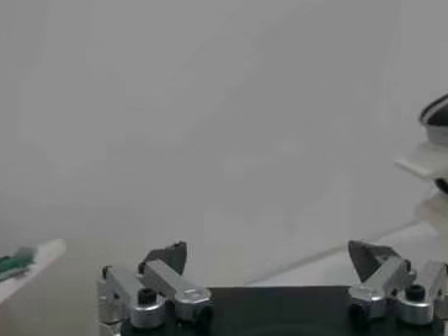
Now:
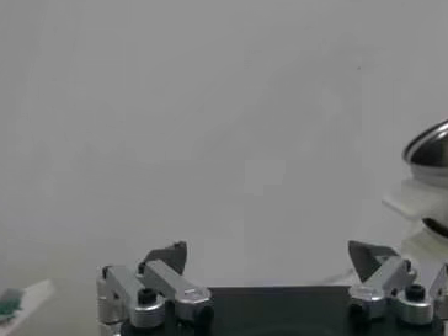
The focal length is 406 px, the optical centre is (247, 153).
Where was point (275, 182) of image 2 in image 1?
[286, 149]
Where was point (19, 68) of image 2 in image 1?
[31, 28]
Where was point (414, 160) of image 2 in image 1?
[430, 123]
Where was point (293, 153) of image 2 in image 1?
[305, 120]
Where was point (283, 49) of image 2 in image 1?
[298, 14]
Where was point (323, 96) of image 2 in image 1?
[337, 63]
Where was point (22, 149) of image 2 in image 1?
[35, 111]
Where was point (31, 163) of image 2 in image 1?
[43, 124]
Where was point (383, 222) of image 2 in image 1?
[394, 192]
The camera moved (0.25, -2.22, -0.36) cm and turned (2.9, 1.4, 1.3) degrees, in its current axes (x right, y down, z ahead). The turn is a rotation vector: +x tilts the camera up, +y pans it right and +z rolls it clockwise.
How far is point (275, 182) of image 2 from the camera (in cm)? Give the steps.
In image 1: (286, 149)
Lens distortion: small
Without the rotation = (286, 149) rotated by (-2.9, -1.4, -1.3) degrees = (276, 169)
Disparity in y = 169 − 182 = -13 px
Pixels from centre = 169 − 153 = 16 px
Depth = (focal length × move down − pixels from centre × move ahead) ÷ disparity = (406 × (-2.22) − 16 × (-0.36)) ÷ (-13) = (-901.32 − (-5.76)) ÷ (-13) = -895.56 ÷ (-13) = 68.9 cm
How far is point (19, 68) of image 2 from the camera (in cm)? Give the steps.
In image 1: (31, 28)
Lens distortion: small
Without the rotation = (31, 28) rotated by (-2.9, -1.4, -1.3) degrees = (19, 54)
Disparity in y = 54 − 68 = -14 px
Pixels from centre = 54 − 153 = -99 px
Depth = (focal length × move down − pixels from centre × move ahead) ÷ disparity = (406 × (-2.22) − (-99) × (-0.36)) ÷ (-14) = (-901.32 − 35.64) ÷ (-14) = -936.96 ÷ (-14) = 66.9 cm
